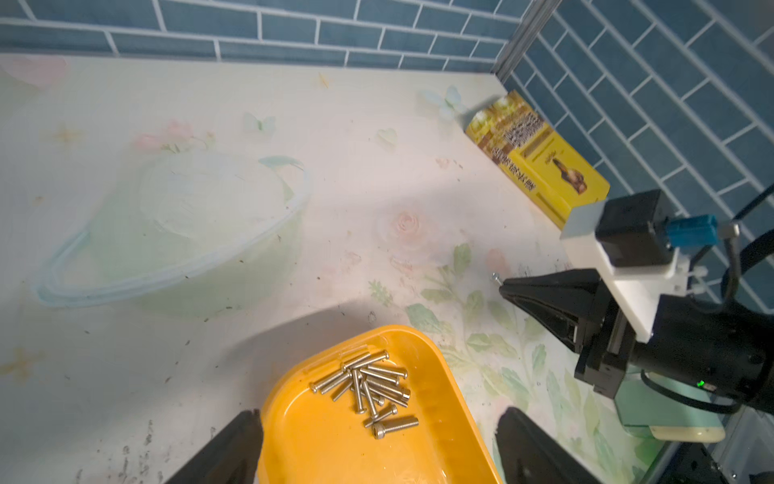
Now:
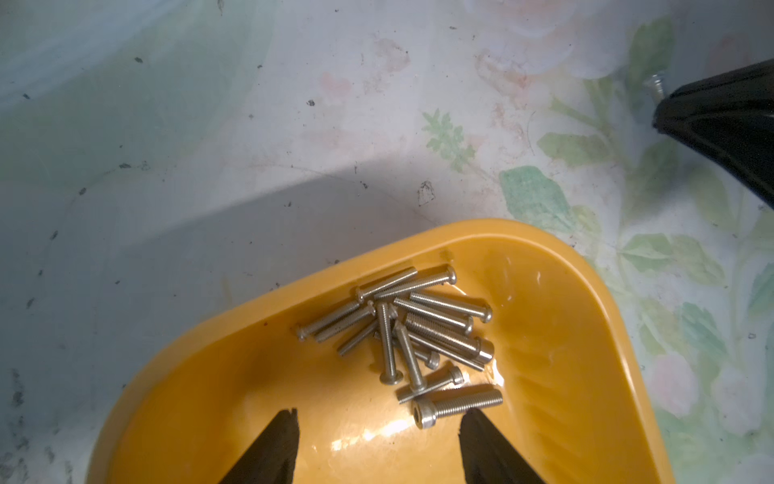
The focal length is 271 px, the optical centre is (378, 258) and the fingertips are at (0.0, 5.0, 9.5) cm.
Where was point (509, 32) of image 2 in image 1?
[402, 248]
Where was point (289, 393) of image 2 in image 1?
[306, 424]
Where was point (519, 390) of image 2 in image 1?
[425, 415]
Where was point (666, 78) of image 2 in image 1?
[471, 265]
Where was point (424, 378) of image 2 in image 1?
[377, 412]
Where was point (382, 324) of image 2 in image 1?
[355, 382]
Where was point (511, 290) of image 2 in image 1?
[415, 362]
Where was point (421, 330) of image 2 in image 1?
[374, 385]
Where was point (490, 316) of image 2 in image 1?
[406, 375]
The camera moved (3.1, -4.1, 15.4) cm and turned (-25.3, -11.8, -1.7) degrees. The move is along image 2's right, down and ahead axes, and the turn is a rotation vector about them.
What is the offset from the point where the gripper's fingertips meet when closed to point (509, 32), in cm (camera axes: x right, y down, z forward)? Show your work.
In image 1: (402, 248)
Lens distortion: small, but non-square pixels can throw off triangulation
Depth by eye ≈ 15.2 cm
Right of the camera ≈ 7.4 cm
Down from the camera ≈ -11.9 cm
From the fingertips = (right, down, depth) − fingertips = (7.4, -11.9, 15.2) − (0.0, 5.0, 9.5) = (7.4, -16.9, 5.7) cm
Would the fingertips close on that exact spot? no
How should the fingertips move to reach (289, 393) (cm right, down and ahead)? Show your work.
In image 1: (306, 424)
Lens distortion: small, but non-square pixels can throw off triangulation
Depth by eye ≈ 13.3 cm
Right of the camera ≈ -4.4 cm
Down from the camera ≈ 6.1 cm
From the fingertips = (right, down, depth) − fingertips = (-4.4, 6.1, 13.3) − (0.0, 5.0, 9.5) = (-4.4, 1.1, 3.8) cm
Would the fingertips close on that exact spot? no
